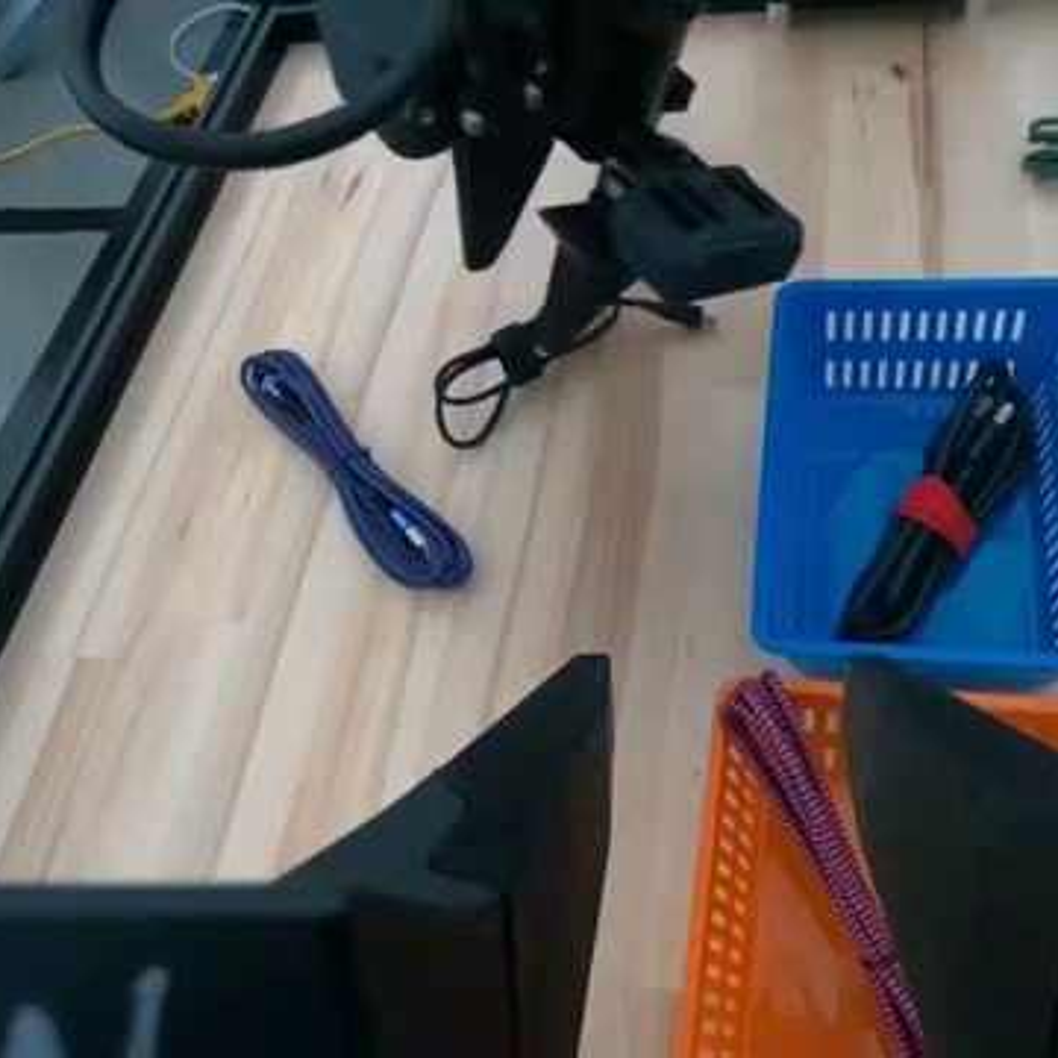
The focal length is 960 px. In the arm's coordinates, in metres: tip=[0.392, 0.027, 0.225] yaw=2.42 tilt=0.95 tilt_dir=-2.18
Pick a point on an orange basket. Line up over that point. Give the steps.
Orange basket: pixel (774, 988)
Spot straight below the gripper: (796, 998)
Error right in the image ~ -0.007 m
Error up in the image ~ 0.003 m
Image right, in the arm's axes = (cos(yaw), sin(yaw)) = (cos(2.42), sin(2.42)) = (-0.751, 0.661)
Image up, in the arm's axes = (-sin(yaw), cos(yaw)) = (-0.661, -0.751)
Move = error right * image right + error up * image up = -0.007 * (-0.751, 0.661) + 0.003 * (-0.661, -0.751) = (0.003, -0.007) m
Target = tip + move = (0.392, 0.027) + (0.003, -0.007) = (0.395, 0.020) m
Length of the move = sqrt(0.003**2 + (-0.007)**2) = 0.008 m
Lined up before the move (within 0.02 m)? 0.008 < 0.02, so yes
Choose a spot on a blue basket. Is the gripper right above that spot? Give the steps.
Blue basket: pixel (886, 339)
Spot straight below the gripper: (796, 998)
Error right in the image ~ 0.055 m
Error up in the image ~ 0.231 m
Image right, in the arm's axes = (cos(yaw), sin(yaw)) = (cos(2.42), sin(2.42)) = (-0.751, 0.661)
Image up, in the arm's axes = (-sin(yaw), cos(yaw)) = (-0.661, -0.751)
Move = error right * image right + error up * image up = 0.055 * (-0.751, 0.661) + 0.231 * (-0.661, -0.751) = (-0.194, -0.137) m
Target = tip + move = (0.392, 0.027) + (-0.194, -0.137) = (0.198, -0.110) m
Length of the move = sqrt((-0.194)**2 + (-0.137)**2) = 0.237 m
Lined up (within 0.02 m)? 0.237 >= 0.02, so no
